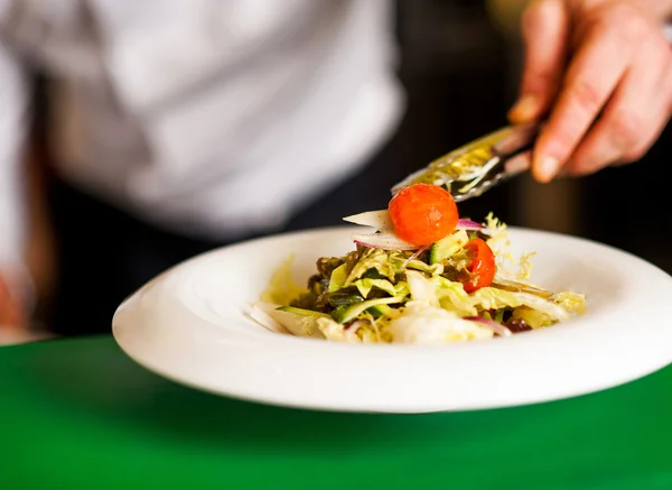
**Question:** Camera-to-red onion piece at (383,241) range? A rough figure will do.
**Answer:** 52 cm

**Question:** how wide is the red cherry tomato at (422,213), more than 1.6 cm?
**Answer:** yes

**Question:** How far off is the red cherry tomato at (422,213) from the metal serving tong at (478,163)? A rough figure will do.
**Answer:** 9 cm

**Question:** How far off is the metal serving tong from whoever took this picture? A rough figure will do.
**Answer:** 59 cm

